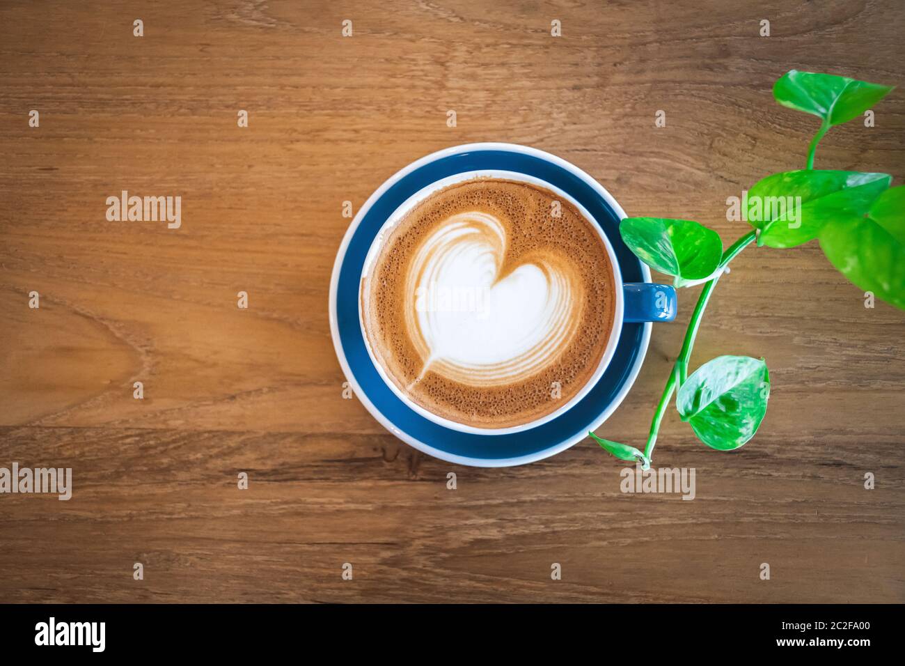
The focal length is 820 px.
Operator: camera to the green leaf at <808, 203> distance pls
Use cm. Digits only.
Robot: 33.4
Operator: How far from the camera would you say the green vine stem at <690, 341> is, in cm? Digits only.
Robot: 37.9
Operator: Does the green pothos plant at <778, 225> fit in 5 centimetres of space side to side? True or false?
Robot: false
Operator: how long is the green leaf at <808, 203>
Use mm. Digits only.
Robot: 61
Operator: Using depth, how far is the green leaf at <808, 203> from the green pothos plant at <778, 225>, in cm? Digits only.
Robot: 1.4
